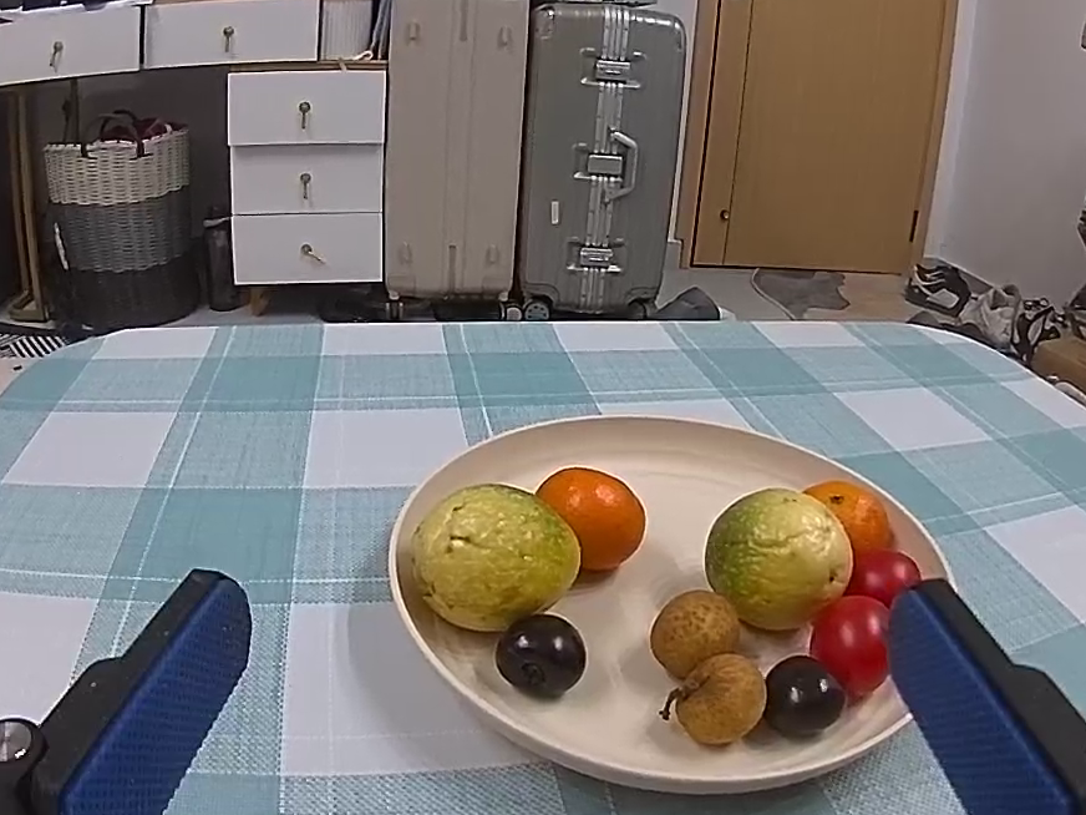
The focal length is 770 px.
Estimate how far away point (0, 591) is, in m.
0.241
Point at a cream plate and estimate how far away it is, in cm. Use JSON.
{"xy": [604, 730], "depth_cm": 23.8}
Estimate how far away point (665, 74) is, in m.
1.703
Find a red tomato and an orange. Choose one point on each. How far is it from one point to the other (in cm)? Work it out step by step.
Red tomato: at (847, 634), depth ≈ 24.8 cm
Orange: at (590, 500), depth ≈ 31.1 cm
Offset across the image ≈ 9.9 cm
Depth offset = 31.1 - 24.8 = 6.3 cm
Total distance = sqrt(offset across the image^2 + depth offset^2) = sqrt(9.9^2 + 6.3^2) = 11.7 cm
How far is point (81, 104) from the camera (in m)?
1.704
